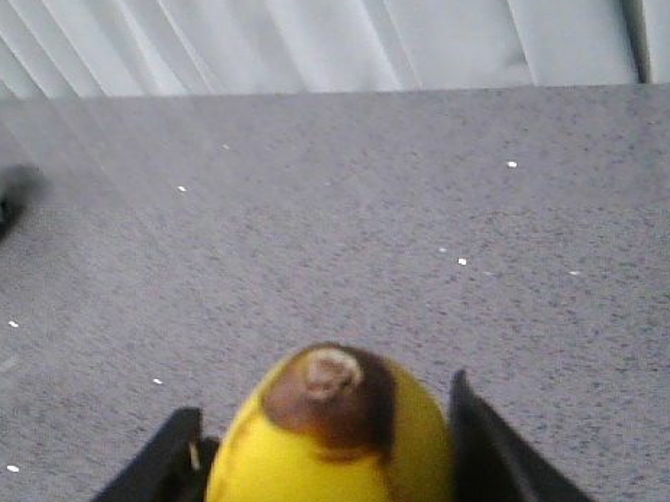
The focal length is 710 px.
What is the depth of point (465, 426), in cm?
10.6
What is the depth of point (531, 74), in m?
0.601
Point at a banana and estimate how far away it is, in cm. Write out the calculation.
Position in the image: (329, 492)
Edges: (207, 484), (452, 484)
Size in the image = 452 - 207 = 245 px
Actual size ≈ 3.0 cm
Distance from the camera = focal length · actual size / size in the image = 710 · 3.0 / 245 = 8.7 cm
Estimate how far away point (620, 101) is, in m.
0.547
